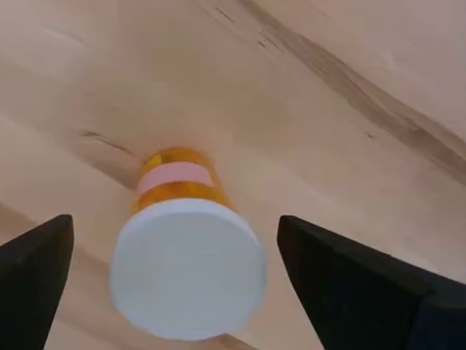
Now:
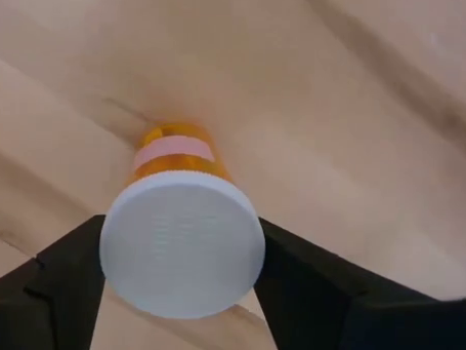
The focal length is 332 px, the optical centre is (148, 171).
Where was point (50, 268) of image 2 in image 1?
on the gripper
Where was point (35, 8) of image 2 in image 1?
[10, 49]
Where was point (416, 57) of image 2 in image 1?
[378, 77]
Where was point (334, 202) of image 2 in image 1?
[318, 222]
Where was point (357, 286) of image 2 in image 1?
on the gripper
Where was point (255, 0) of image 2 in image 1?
[221, 31]
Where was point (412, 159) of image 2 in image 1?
[388, 174]
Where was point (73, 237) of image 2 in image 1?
on the gripper
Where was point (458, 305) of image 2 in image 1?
on the gripper
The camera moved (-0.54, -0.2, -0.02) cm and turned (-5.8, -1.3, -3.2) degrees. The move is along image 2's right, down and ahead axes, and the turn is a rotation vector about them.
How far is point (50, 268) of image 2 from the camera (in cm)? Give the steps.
In image 1: it moves with the camera, so can't triangulate
Depth by eye ≈ 6.8 cm
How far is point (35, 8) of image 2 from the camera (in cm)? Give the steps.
In image 1: (10, 49)
Lens distortion: small
Corrected for the turn = (10, 49) rotated by (5.8, 1.3, 3.2) degrees = (21, 3)
Shift in x = 21 − 35 = -14 px
Pixels from centre = 21 − 148 = -127 px
Depth = (focal length × move right − pixels from centre × move ahead) ÷ shift = (332 × (-0.54) − (-127) × (-0.02)) ÷ (-14) = (-179.28 − 2.54) ÷ (-14) = -181.82 ÷ (-14) = 13.0 cm
